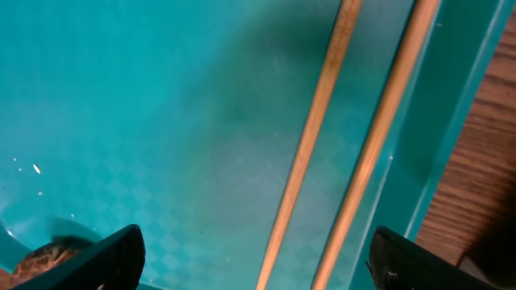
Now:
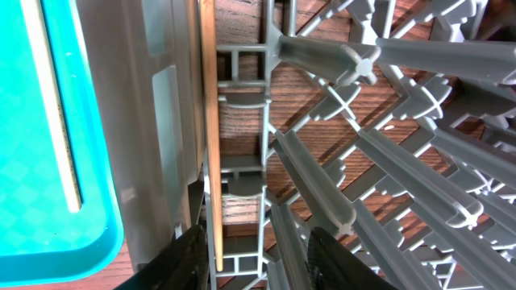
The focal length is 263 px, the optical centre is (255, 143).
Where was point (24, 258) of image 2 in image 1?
out of view
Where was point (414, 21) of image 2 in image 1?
out of view
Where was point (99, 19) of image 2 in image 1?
moved
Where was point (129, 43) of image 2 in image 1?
moved
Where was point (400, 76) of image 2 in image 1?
out of view
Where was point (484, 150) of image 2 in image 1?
out of view
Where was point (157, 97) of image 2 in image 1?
moved
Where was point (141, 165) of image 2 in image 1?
moved
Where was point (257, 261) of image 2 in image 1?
out of view
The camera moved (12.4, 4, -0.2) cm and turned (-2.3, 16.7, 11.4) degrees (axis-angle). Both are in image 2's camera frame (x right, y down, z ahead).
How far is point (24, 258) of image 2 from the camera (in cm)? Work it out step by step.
In image 1: out of view, so can't triangulate
Estimated depth ≈ 18.4 cm
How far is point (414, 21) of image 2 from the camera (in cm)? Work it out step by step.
In image 1: out of view, so can't triangulate
Estimated depth ≈ 13.7 cm
